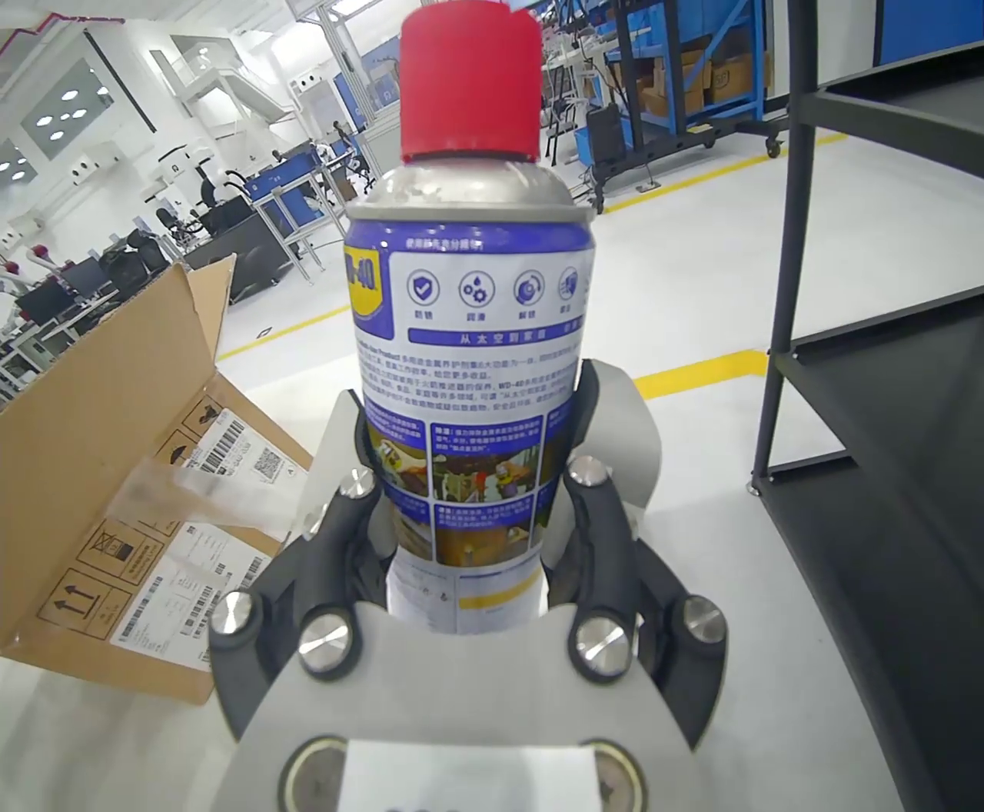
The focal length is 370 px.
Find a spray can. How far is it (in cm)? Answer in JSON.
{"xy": [470, 252], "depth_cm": 6.8}
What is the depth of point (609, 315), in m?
1.469
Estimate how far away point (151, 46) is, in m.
3.959
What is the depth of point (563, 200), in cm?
7.7
